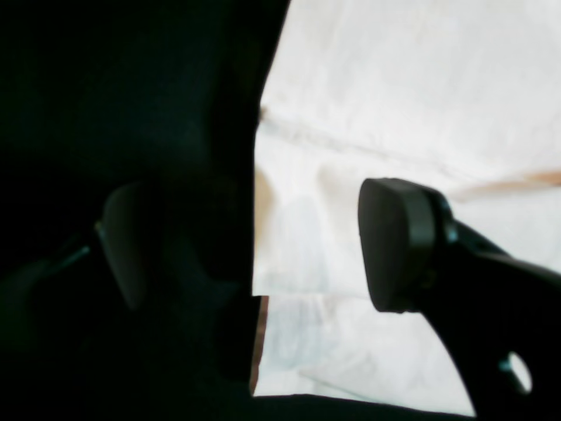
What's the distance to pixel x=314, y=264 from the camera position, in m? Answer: 0.163 meters or so.
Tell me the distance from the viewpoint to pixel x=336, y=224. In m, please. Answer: Estimated at 0.164 meters.
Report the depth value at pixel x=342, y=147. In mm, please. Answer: I'd say 157 millimeters.
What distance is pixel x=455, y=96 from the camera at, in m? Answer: It's roughly 0.158 meters from the lens.
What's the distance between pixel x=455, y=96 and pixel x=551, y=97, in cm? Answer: ~4.9 centimeters
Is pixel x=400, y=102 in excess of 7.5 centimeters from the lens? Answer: yes
